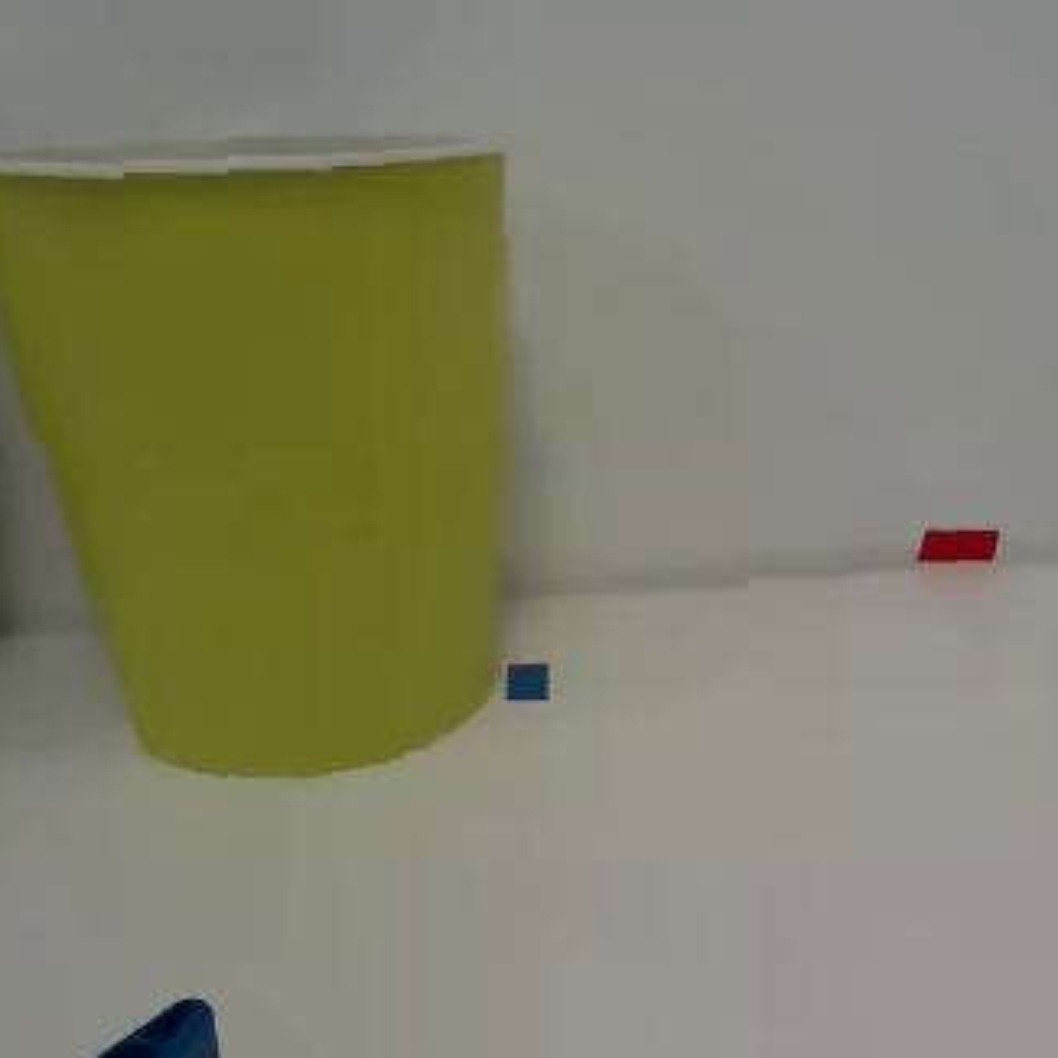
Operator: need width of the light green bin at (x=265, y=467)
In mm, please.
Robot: 173 millimetres
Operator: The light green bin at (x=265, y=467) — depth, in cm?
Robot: 44.2 centimetres
